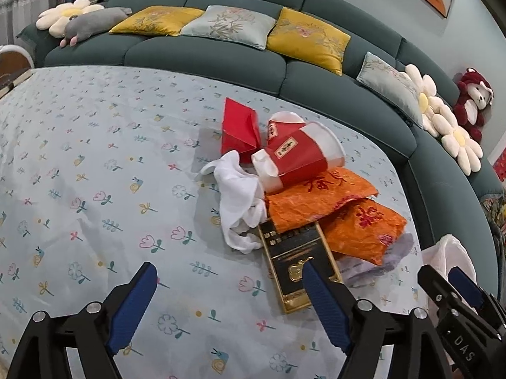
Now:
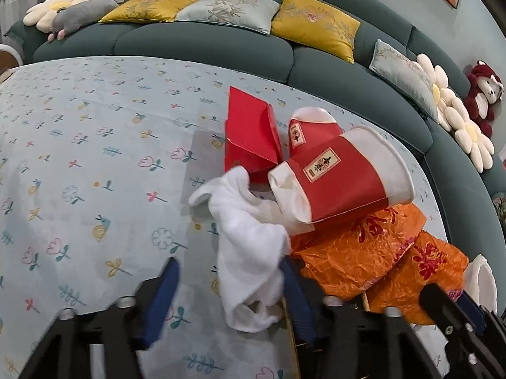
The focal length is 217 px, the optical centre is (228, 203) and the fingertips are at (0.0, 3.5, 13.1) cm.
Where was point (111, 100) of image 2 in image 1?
[135, 104]
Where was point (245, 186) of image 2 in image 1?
[236, 162]
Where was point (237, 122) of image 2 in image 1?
[229, 121]
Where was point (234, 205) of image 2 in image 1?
[228, 170]
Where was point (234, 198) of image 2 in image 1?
[228, 167]
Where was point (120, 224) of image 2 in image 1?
[149, 183]
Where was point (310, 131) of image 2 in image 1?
[282, 128]
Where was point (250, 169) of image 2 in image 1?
[239, 151]
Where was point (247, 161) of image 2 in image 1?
[237, 146]
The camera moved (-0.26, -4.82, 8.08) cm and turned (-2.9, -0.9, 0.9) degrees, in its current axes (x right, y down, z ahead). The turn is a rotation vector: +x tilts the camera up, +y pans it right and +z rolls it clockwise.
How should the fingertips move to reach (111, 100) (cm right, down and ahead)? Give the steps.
In image 1: (135, 104)
Lens distortion: too large to triangulate
Estimated depth ~ 23.3 cm
Right of the camera ~ -15.4 cm
Down from the camera ~ -13.6 cm
Offset = (right, down, depth) - fingertips = (-15.4, -13.6, 23.3) - (0.0, 3.5, 13.1) = (-15.4, -17.1, 10.2) cm
Between the fingers? no
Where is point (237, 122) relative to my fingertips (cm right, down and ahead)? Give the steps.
In image 1: (229, 121)
Lens distortion: too large to triangulate
Estimated depth ~ 16.6 cm
Right of the camera ~ 0.8 cm
Down from the camera ~ -6.5 cm
Offset = (right, down, depth) - fingertips = (0.8, -6.5, 16.6) - (0.0, 3.5, 13.1) = (0.8, -10.0, 3.5) cm
Between the fingers? no
